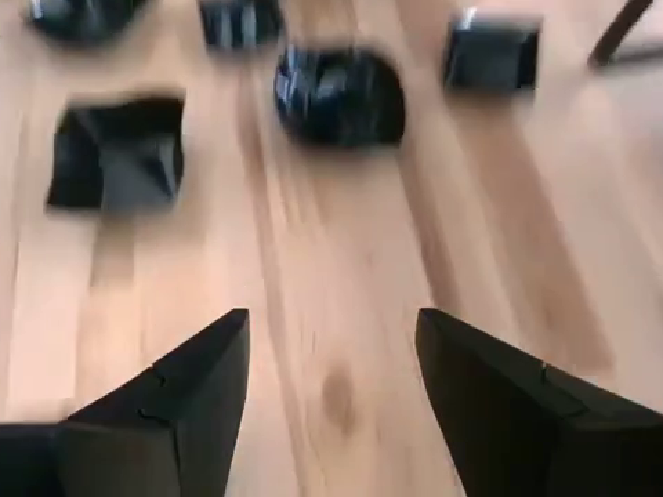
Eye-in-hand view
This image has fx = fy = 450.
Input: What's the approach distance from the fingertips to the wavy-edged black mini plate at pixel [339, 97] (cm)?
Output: It's 20.6 centimetres.
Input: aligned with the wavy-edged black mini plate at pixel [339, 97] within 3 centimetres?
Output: Nope
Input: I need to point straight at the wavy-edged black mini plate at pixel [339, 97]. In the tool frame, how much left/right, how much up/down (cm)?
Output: The gripper should go 1.6 centimetres to the right and 4.6 centimetres up.
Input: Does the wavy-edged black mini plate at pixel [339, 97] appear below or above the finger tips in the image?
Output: The wavy-edged black mini plate at pixel [339, 97] appears above the finger tips in the image.
